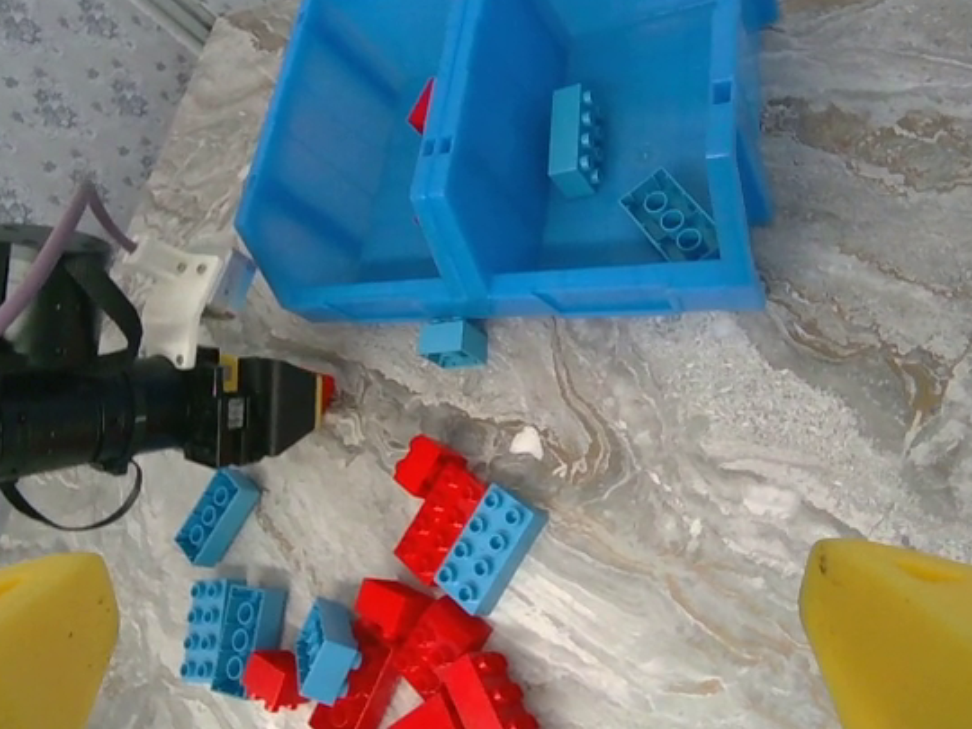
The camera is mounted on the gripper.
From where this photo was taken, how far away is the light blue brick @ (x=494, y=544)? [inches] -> 14.9 inches or so.
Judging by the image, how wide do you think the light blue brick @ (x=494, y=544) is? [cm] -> About 3.4 centimetres across.
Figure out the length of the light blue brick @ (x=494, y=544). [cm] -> It's about 6.4 centimetres long.
